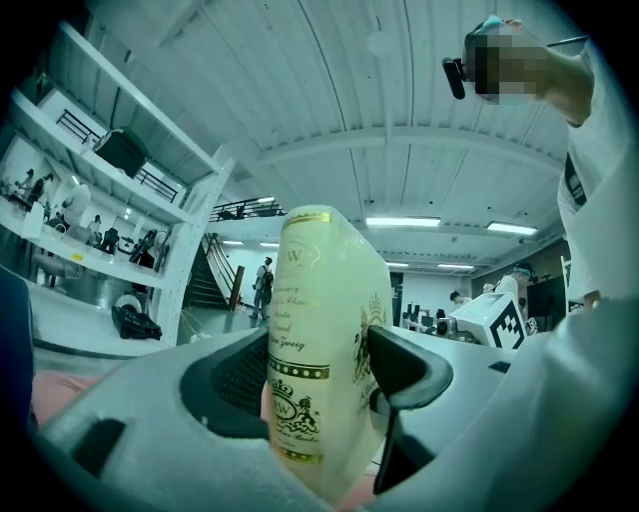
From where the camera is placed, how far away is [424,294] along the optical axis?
16.864 feet

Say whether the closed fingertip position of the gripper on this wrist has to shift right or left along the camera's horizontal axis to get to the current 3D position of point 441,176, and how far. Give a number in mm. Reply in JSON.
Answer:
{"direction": "right", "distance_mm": 1689}

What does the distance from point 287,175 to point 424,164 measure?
2027 mm

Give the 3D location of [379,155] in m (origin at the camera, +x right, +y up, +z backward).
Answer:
(0.757, 1.240, -1.627)

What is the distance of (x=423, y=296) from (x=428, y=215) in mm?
4109

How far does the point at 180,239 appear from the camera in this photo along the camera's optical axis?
970 mm

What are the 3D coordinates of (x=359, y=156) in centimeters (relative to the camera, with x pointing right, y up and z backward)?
(51.6, 125.3, -170.8)

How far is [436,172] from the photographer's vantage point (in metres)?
1.59

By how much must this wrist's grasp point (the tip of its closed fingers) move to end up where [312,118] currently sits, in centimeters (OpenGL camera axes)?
(-9.3, 153.7, -121.1)

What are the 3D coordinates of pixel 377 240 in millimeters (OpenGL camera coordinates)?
(1621, 373, -4036)

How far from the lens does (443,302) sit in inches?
187.83

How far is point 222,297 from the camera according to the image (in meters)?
3.70

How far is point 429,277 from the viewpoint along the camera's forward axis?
17.194 feet

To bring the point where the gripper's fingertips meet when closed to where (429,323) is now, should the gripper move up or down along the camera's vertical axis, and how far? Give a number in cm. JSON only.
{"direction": "down", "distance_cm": 152.3}

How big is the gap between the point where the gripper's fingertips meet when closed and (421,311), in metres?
4.71

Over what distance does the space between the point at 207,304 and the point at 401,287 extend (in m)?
6.63

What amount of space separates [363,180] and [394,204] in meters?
0.80

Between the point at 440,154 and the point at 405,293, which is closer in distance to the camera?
the point at 440,154

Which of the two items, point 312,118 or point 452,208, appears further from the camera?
point 452,208

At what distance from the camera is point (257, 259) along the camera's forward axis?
5.14 meters

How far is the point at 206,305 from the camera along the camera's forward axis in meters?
3.07

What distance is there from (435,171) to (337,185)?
1.47 m

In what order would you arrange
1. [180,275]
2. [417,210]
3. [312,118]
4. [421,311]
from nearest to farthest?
[180,275] < [312,118] < [417,210] < [421,311]

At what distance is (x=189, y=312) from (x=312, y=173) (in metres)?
3.42

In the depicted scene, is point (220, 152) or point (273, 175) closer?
point (220, 152)

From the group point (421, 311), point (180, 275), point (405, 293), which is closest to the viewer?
point (180, 275)

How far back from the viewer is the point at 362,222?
3251mm
